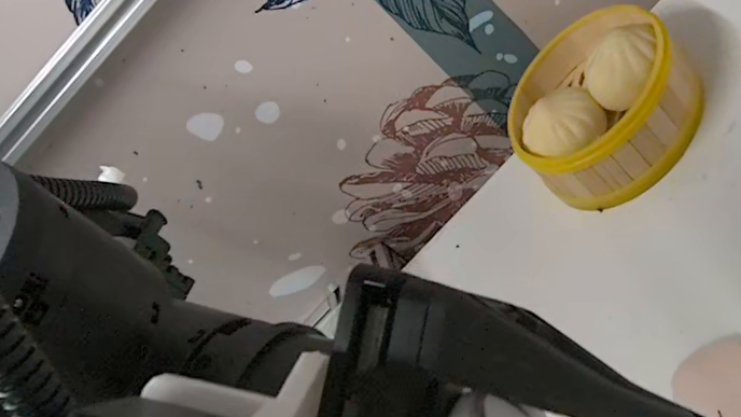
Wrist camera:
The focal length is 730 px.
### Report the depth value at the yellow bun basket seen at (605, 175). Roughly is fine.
It's roughly 59 cm from the lens.

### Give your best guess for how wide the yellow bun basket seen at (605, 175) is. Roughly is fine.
Looks like 15 cm.

